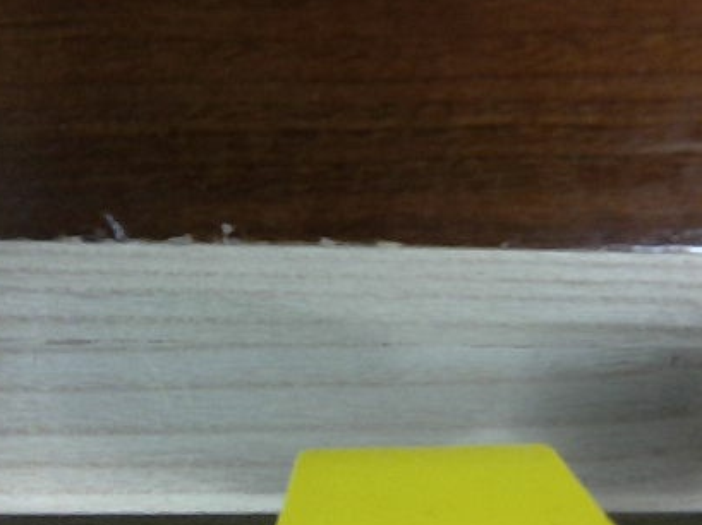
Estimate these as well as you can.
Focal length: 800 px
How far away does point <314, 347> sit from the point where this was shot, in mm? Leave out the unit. 238
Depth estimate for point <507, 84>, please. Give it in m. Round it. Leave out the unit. 0.15
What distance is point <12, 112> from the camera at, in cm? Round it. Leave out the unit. 15
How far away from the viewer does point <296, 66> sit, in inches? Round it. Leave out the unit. 6
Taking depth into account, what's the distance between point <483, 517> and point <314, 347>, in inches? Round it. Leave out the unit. 5
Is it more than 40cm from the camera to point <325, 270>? no
